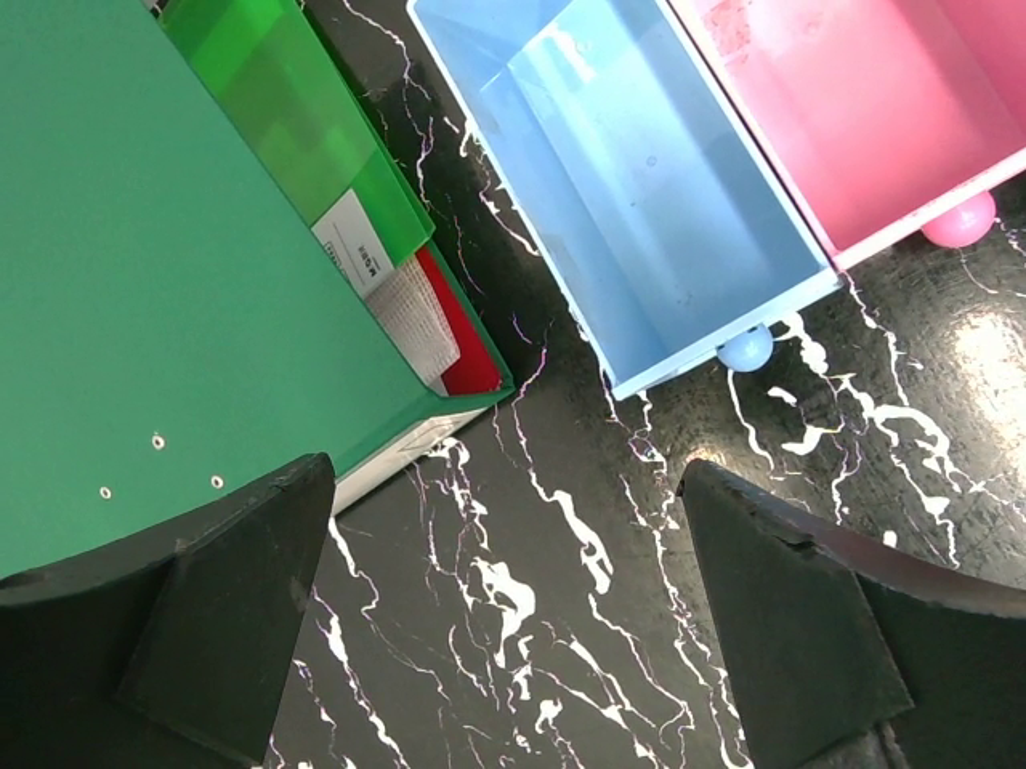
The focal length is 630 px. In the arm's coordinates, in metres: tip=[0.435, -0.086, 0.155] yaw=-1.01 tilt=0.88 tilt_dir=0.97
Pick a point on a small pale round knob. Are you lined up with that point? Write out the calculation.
Small pale round knob: pixel (967, 223)
Where the gripper would land if lowered straight down: (648, 412)
Gap right in the image: about 0.106 m
Gap up in the image: about 0.068 m
Image right, in the arm's axes = (cos(yaw), sin(yaw)) = (cos(-1.01), sin(-1.01)) = (0.532, -0.847)
Image up, in the arm's axes = (-sin(yaw), cos(yaw)) = (0.847, 0.532)
Move = gap right * image right + gap up * image up = 0.106 * (0.532, -0.847) + 0.068 * (0.847, 0.532) = (0.114, -0.054) m
New position = tip + move = (0.435, -0.086) + (0.114, -0.054) = (0.549, -0.140) m
Distance to move = sqrt(0.114^2 + (-0.054)^2) = 0.126 m
Lined up (within 0.02 m)? 0.126 >= 0.02, so no
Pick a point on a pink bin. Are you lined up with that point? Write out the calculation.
Pink bin: pixel (882, 104)
Where the gripper would land if lowered straight down: (648, 412)
Gap right in the image: about 0.084 m
Gap up in the image: about 0.119 m
Image right, in the arm's axes = (cos(yaw), sin(yaw)) = (cos(-1.01), sin(-1.01)) = (0.532, -0.847)
Image up, in the arm's axes = (-sin(yaw), cos(yaw)) = (0.847, 0.532)
Move = gap right * image right + gap up * image up = 0.084 * (0.532, -0.847) + 0.119 * (0.847, 0.532) = (0.145, -0.008) m
New position = tip + move = (0.435, -0.086) + (0.145, -0.008) = (0.580, -0.094) m
Distance to move = sqrt(0.145^2 + (-0.008)^2) = 0.145 m
Lined up (within 0.02 m)? 0.145 >= 0.02, so no
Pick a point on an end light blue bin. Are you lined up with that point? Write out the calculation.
End light blue bin: pixel (670, 236)
Where the gripper would land if lowered straight down: (648, 412)
Gap right in the image: about 0.009 m
Gap up in the image: about 0.076 m
Image right, in the arm's axes = (cos(yaw), sin(yaw)) = (cos(-1.01), sin(-1.01)) = (0.532, -0.847)
Image up, in the arm's axes = (-sin(yaw), cos(yaw)) = (0.847, 0.532)
Move = gap right * image right + gap up * image up = 0.009 * (0.532, -0.847) + 0.076 * (0.847, 0.532) = (0.069, 0.033) m
New position = tip + move = (0.435, -0.086) + (0.069, 0.033) = (0.504, -0.053) m
Distance to move = sqrt(0.069^2 + 0.033^2) = 0.076 m
Lined up (within 0.02 m)? 0.076 >= 0.02, so no
